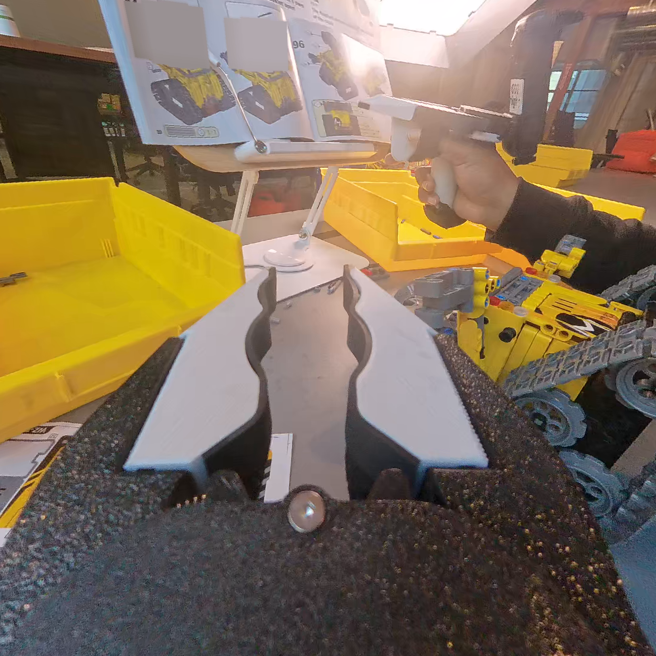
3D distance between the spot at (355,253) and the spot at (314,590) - 51.9 centimeters
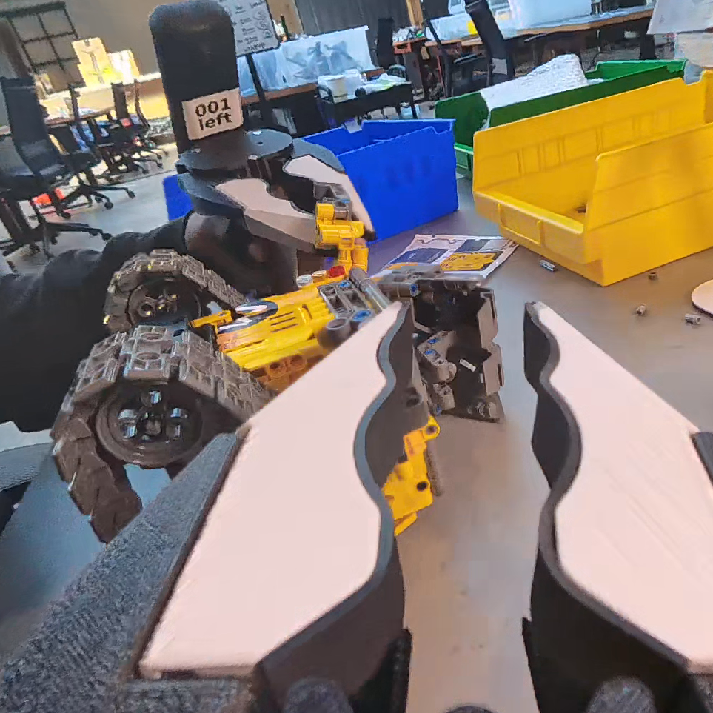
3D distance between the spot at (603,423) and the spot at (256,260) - 34.2 centimeters
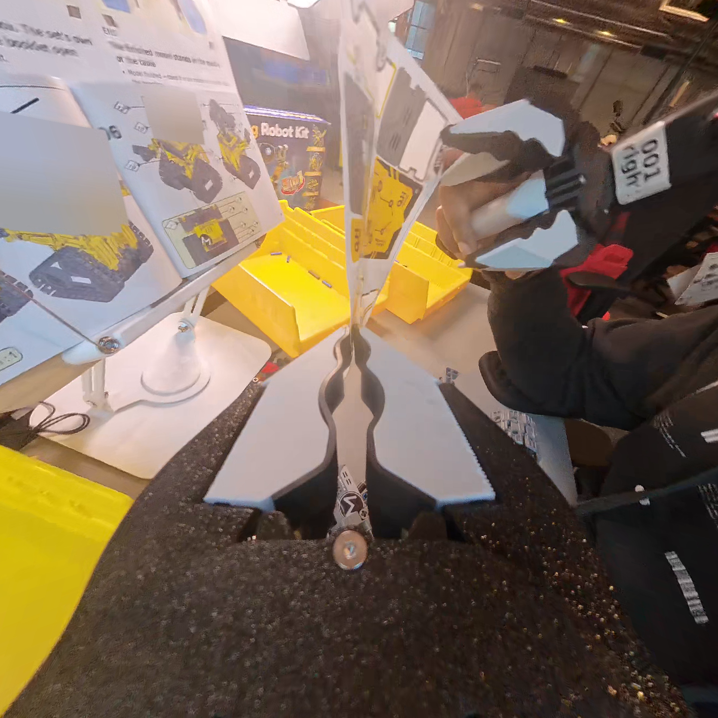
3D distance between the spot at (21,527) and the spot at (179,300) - 22.5 centimeters
